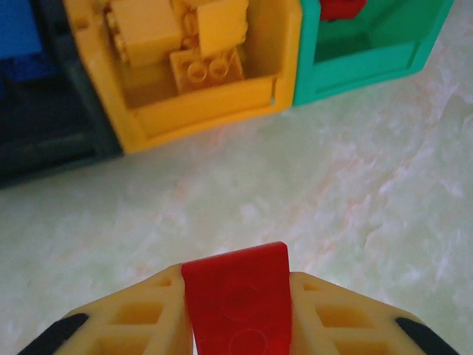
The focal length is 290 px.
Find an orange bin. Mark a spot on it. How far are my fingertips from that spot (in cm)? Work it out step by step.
Where the fingertips would meet: at (239, 268), depth ≈ 9.5 cm
Orange bin: at (161, 92), depth ≈ 22.0 cm
Forward = object depth - fingertip depth = 22.0 - 9.5 = 12.5 cm
Right of the fingertips ≈ -5.8 cm
Down from the fingertips ≈ -9.4 cm
Straight-line distance = √(forward² + right² + down²) = √(12.5² + (-5.8)² + (-9.4)²) = 16.7 cm
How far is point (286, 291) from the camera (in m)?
0.08
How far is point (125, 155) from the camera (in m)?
0.21
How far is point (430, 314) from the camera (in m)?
0.25
